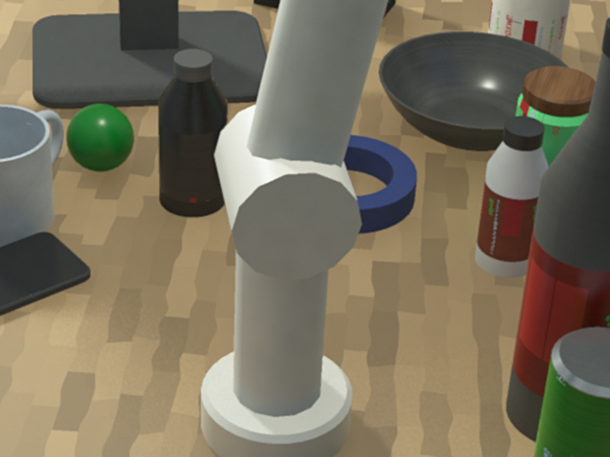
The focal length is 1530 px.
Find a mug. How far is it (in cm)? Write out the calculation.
Position in the image: (27, 170)
Edge pixels: (31, 110), (31, 234)
Size in pixels = 234 - 110 = 124 px
Real size ≈ 9.9 cm
Distance from the camera = focal length · real size / size in pixels = 1530 · 9.9 / 124 = 122.2 cm
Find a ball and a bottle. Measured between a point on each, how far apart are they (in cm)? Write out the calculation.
Ball: at (100, 137), depth ≈ 125.7 cm
Bottle: at (191, 137), depth ≈ 120.1 cm
Gap in the image plane ≈ 7.8 cm
Depth gap = 125.7 - 120.1 = 5.6 cm
Distance = √(gap in the image plane² + depth gap²) = √(7.8² + 5.6²) = 9.6 cm
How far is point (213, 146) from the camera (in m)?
1.21
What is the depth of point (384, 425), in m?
1.05
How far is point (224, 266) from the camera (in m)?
1.19
